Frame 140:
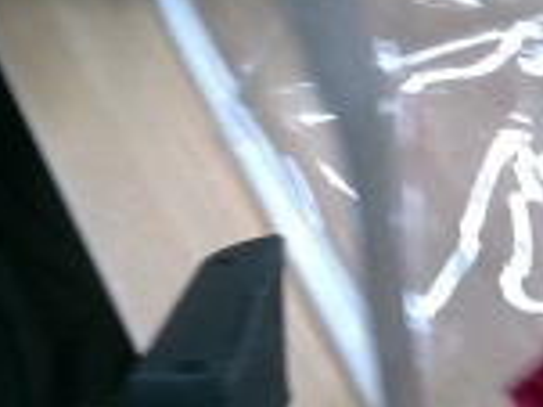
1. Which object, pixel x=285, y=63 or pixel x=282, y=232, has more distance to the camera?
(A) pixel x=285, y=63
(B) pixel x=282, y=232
(A)
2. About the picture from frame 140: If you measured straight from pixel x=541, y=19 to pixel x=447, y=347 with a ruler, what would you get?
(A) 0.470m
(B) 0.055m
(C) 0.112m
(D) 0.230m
(C)
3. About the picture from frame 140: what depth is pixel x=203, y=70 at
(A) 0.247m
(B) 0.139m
(A)
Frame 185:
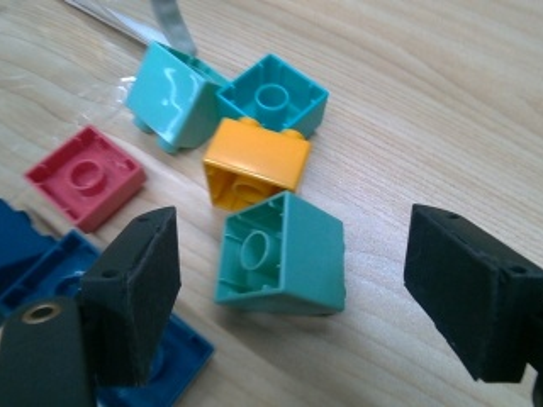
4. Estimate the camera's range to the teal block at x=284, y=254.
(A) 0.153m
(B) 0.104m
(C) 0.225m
(B)
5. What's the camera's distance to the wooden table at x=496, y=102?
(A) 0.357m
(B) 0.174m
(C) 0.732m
(B)
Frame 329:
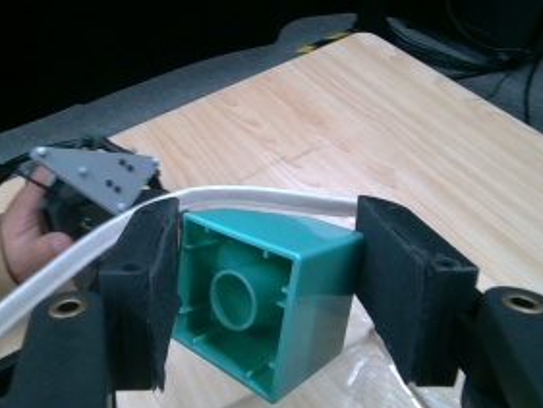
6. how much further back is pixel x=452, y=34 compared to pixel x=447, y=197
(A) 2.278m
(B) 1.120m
(B)
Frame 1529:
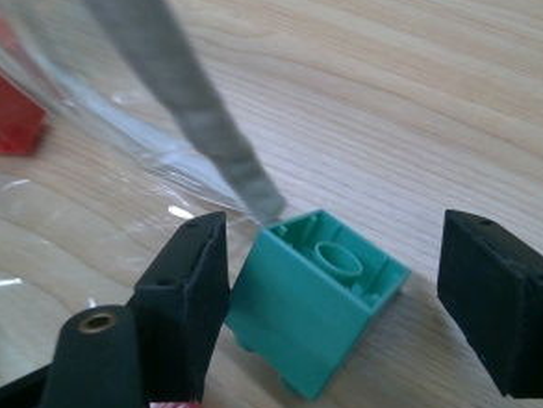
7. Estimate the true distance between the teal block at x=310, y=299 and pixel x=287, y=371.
0.016m
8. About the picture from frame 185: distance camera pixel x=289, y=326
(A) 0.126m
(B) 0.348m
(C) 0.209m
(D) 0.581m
(A)
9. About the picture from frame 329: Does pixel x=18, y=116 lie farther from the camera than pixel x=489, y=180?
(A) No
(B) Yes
(B)
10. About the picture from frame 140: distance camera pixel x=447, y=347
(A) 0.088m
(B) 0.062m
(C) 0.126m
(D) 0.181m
(D)
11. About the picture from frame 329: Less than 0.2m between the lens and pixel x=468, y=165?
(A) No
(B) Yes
(A)
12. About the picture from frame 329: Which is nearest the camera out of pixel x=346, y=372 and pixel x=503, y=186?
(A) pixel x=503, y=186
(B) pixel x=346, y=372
(B)
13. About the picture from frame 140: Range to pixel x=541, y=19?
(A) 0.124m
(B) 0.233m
(B)
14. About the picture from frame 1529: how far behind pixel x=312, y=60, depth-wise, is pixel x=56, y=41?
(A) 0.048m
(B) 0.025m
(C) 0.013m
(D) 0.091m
(B)
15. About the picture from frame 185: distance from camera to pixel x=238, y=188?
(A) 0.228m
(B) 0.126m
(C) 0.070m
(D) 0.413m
(B)
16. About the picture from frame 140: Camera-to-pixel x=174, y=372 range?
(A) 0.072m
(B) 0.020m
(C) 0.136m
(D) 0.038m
(A)
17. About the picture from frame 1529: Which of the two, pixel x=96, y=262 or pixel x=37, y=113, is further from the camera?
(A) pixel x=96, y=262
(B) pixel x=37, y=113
(B)
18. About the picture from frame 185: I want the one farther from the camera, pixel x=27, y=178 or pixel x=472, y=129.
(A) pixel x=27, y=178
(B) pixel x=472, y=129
(B)
